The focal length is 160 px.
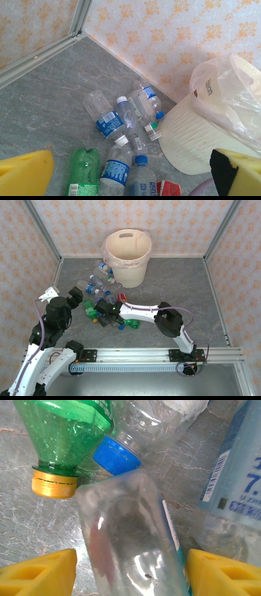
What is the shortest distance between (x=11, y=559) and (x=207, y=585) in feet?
0.540

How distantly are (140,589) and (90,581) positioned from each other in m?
0.075

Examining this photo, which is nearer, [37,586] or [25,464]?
[37,586]

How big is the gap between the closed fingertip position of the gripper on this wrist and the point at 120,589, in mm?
18

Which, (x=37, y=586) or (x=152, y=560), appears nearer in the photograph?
(x=37, y=586)

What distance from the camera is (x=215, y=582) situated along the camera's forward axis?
64 mm

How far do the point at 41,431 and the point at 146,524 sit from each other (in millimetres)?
83

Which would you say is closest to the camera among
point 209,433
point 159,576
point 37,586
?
point 37,586

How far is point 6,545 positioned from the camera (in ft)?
0.480

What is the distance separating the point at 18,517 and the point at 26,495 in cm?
2.2

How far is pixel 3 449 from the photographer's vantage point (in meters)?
0.145

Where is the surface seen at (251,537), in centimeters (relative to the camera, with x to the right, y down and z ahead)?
(5.7, 2.0, 7.5)

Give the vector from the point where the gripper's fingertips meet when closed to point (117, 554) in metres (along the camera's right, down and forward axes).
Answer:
(-0.008, -0.005, -0.011)

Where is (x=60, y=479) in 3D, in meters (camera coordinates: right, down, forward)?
(-0.050, -0.012, 0.111)

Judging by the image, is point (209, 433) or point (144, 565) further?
point (209, 433)

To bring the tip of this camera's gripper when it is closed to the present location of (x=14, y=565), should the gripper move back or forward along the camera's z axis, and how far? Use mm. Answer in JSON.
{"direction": "back", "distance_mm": 23}

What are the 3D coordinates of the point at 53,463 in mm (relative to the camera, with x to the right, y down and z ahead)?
(-53, -23, 107)

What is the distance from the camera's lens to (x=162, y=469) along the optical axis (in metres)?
0.133

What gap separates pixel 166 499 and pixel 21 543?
0.138m

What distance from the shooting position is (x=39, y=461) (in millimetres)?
109

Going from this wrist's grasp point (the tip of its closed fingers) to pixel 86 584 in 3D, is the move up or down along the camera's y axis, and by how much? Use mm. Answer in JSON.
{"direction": "down", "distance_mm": 43}

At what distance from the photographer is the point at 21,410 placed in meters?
0.093

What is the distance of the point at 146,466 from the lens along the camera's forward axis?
134mm

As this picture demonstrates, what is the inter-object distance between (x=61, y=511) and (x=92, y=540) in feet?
0.229

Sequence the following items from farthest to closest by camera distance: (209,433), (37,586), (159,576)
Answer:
(209,433) → (159,576) → (37,586)

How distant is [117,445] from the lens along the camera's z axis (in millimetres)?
100

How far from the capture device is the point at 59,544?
0.142 metres
